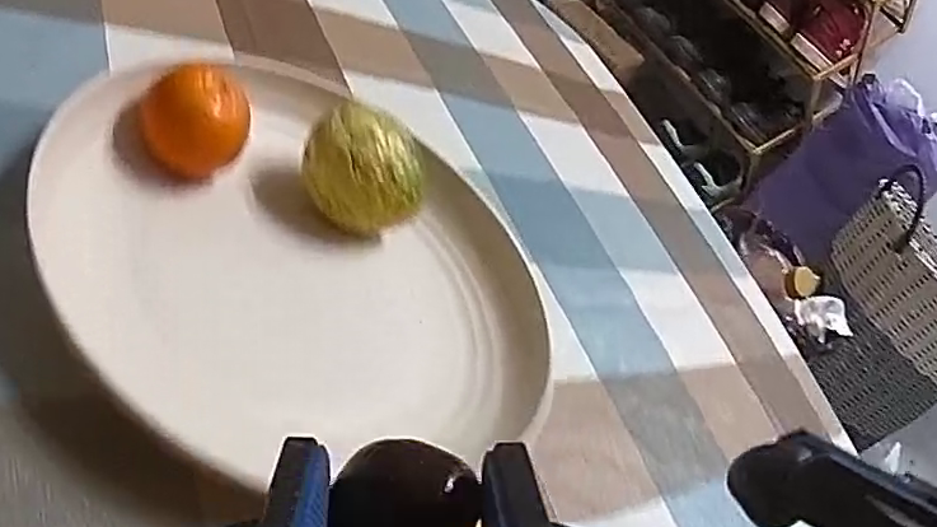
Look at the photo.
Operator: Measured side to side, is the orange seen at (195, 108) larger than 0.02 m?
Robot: yes
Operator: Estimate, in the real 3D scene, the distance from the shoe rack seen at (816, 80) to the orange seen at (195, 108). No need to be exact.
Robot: My estimate is 1.59 m.
